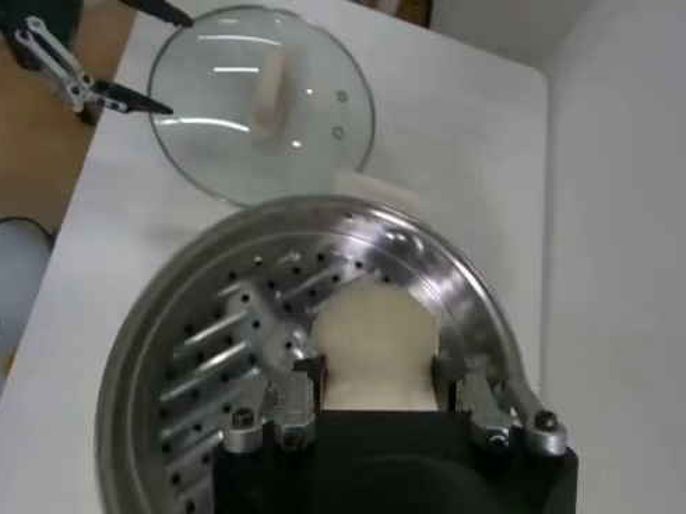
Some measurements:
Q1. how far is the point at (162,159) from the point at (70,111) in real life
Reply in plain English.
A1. Straight-line distance, the point at (70,111) to the point at (162,159): 37.5 inches.

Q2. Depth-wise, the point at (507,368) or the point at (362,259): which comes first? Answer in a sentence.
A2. Looking at the point at (507,368) and the point at (362,259), the camera sits closer to the point at (507,368).

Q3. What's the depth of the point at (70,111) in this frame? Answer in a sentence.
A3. The depth of the point at (70,111) is 50.2 inches.

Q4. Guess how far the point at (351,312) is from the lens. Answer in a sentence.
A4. Relative to the camera, the point at (351,312) sits at a depth of 9.1 inches.

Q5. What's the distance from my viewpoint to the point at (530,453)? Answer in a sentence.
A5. From where the picture was taken, the point at (530,453) is about 5.6 inches away.

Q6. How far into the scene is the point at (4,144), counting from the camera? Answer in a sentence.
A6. Looking through the camera, the point at (4,144) is about 47.6 inches away.

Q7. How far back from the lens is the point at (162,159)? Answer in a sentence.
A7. The z-distance from the camera to the point at (162,159) is 21.4 inches.

